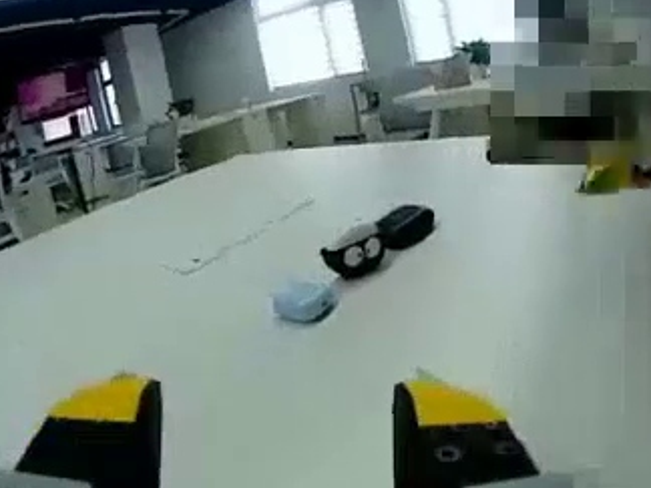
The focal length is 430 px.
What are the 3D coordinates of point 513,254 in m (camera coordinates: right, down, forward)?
(0.198, 0.016, 0.416)

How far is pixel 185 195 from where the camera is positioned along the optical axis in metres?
0.967

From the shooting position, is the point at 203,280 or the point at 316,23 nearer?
the point at 203,280

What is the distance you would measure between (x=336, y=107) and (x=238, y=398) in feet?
18.462

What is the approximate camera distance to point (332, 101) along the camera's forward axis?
5.555 m

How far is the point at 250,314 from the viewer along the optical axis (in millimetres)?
409

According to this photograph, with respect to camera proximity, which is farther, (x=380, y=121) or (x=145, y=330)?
(x=380, y=121)

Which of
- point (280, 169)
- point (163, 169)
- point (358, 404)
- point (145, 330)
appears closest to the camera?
point (358, 404)

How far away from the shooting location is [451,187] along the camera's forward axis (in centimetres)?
65.9

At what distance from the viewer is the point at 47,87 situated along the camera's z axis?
8.351 feet

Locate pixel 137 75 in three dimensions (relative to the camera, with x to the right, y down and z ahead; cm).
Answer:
(-291.4, -259.2, 575.8)

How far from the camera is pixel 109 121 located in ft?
20.091

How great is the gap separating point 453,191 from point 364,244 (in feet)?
0.880

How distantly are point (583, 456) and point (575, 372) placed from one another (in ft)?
0.239

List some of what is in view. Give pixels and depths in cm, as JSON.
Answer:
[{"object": "thin flat strip", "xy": [242, 237], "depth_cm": 62.3}]

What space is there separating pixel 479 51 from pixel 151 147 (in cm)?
253.0

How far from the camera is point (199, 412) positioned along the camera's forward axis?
284 millimetres

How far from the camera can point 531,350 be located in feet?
0.911
